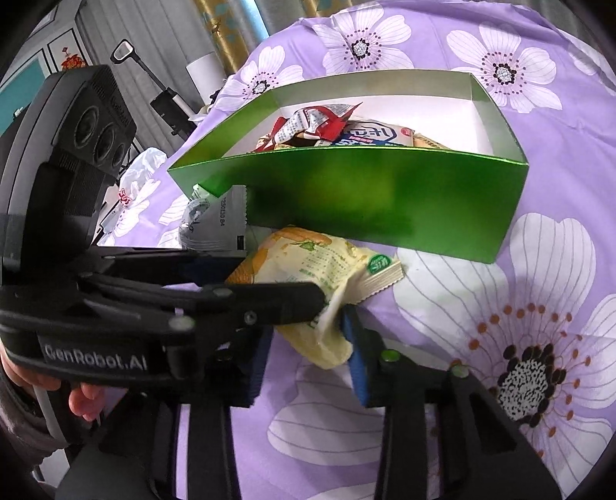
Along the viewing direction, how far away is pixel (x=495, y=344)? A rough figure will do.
3 in
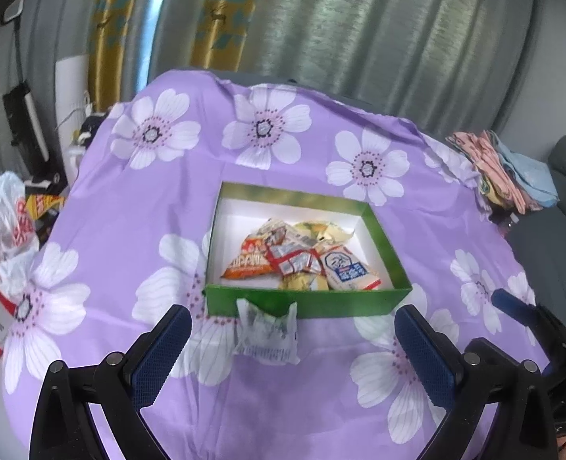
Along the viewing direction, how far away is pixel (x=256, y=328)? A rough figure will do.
9 in
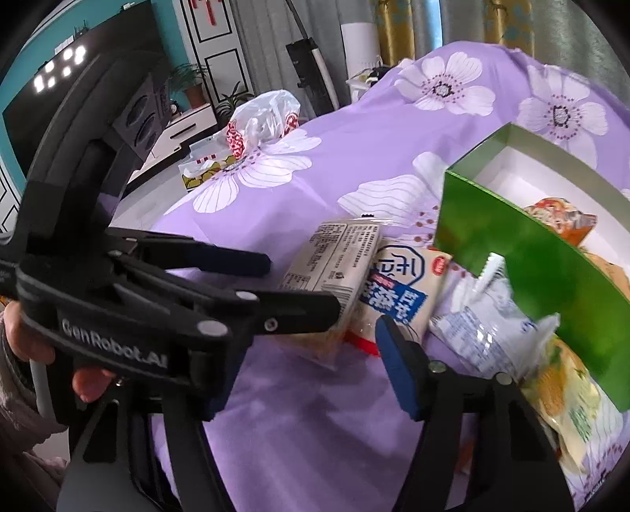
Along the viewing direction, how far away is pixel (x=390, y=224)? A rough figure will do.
8 in
